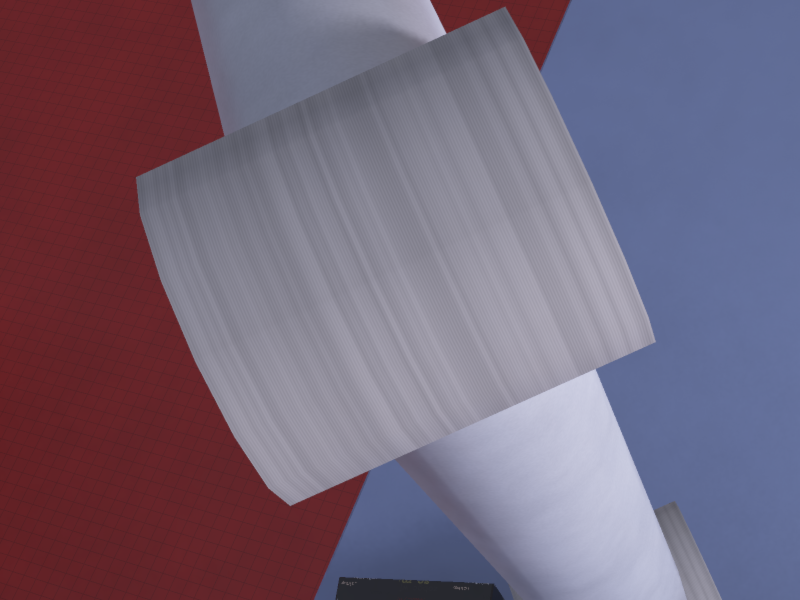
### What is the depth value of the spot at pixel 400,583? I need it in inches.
40.3 in.

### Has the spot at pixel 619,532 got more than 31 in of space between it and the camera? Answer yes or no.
No.

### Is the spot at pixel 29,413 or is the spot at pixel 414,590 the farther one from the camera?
The spot at pixel 29,413.

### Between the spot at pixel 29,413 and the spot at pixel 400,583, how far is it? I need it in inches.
52.1 in.

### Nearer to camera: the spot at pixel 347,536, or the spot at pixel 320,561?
The spot at pixel 347,536.

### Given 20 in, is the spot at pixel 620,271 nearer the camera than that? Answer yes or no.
Yes.

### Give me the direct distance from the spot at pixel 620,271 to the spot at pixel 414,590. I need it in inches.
26.8 in.

